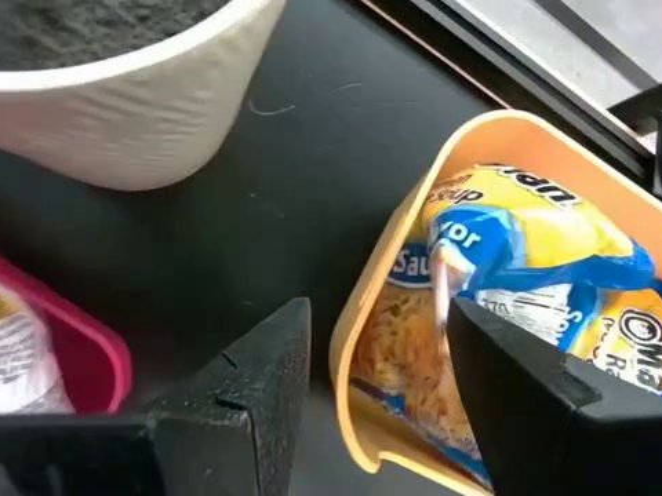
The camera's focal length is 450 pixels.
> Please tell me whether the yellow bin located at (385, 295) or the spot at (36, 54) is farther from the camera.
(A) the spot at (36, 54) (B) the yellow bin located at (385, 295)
A
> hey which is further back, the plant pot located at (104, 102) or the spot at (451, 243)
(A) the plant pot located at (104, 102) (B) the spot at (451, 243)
B
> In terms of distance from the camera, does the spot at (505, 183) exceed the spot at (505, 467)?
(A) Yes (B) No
A
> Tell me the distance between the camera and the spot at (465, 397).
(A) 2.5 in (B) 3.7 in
B
